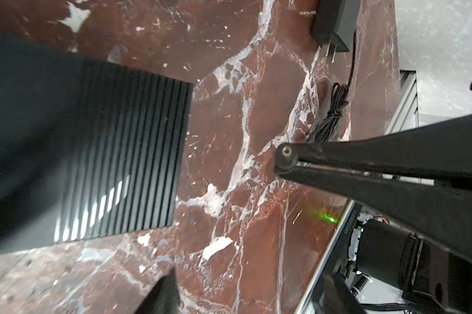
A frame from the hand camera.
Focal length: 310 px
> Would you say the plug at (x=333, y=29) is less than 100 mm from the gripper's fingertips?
No.
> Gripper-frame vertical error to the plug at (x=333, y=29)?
Up: 31 mm.
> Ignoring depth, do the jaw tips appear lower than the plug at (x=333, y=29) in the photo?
Yes.
